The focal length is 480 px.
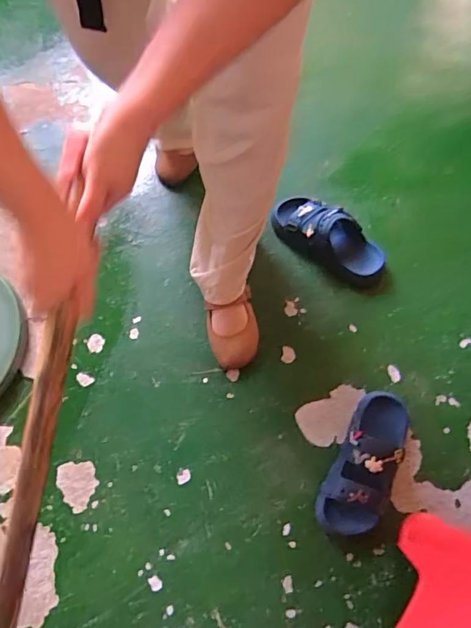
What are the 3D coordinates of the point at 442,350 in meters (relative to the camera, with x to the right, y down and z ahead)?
(0.392, 0.070, 0.899)

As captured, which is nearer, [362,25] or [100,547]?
[100,547]

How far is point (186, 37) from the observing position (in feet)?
1.281

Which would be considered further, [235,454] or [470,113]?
[470,113]

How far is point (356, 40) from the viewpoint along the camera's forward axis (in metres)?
1.397

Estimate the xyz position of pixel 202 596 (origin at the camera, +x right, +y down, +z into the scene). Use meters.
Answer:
(-0.053, 0.453, 0.762)

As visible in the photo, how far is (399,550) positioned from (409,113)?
1.122 meters

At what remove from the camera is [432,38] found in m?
1.358

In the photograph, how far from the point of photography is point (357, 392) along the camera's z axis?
0.868 metres

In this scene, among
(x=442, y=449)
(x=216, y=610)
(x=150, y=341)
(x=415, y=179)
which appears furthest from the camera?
(x=415, y=179)

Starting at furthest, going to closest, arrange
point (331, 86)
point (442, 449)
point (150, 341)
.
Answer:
point (331, 86), point (150, 341), point (442, 449)

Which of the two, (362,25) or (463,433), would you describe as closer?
(463,433)

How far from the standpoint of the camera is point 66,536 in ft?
2.632

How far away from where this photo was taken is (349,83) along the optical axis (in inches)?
54.30

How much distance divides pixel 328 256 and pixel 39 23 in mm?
1014

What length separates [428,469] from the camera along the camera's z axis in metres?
0.819

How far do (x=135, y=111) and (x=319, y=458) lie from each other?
0.643 meters

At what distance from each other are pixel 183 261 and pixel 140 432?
362 mm

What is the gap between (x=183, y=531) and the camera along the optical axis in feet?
2.620

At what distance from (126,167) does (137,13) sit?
1.057 ft

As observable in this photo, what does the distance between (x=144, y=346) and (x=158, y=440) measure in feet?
0.603

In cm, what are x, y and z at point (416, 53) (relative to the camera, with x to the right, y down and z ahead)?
(52.1, -75.0, 137.1)

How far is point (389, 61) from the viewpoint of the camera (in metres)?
1.383
